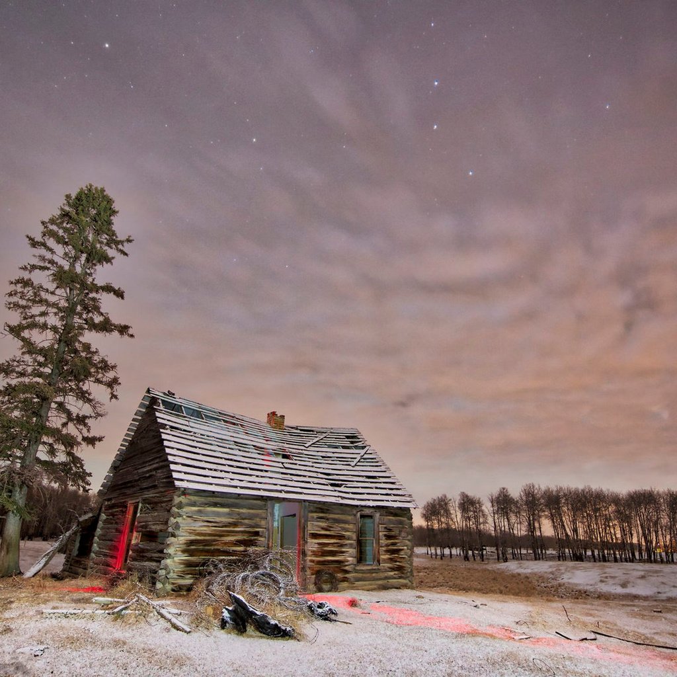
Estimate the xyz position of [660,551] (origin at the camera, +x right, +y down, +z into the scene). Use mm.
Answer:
(44471, 29480, 59688)

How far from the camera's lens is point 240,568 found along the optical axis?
12055 mm

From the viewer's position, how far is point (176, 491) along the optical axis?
13.2m

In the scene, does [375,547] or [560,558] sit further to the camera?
[560,558]

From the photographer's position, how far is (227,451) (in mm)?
16203

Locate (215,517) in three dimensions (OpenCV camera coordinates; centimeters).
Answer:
(-384, 563, 1353)

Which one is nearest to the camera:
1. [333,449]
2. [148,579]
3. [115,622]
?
[115,622]

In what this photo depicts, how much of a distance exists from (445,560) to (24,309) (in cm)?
6329

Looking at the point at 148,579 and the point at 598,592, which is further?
the point at 598,592

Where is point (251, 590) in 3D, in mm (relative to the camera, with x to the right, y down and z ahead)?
(-2030, 5888, 10078)

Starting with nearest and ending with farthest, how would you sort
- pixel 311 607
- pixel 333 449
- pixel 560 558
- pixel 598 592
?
1. pixel 311 607
2. pixel 333 449
3. pixel 598 592
4. pixel 560 558

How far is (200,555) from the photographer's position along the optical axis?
12844mm

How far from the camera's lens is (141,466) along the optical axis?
16.1 metres

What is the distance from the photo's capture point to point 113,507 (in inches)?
674

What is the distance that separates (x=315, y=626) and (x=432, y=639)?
96.2 inches

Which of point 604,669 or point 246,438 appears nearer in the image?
point 604,669

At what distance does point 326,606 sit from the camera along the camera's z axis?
33.3ft

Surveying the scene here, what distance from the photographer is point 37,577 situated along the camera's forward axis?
601 inches

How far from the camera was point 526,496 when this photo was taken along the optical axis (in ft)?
214

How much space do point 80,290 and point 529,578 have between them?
38401mm

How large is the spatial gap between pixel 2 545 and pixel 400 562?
15.2 metres

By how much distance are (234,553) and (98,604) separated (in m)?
4.41

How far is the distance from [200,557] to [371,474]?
348 inches
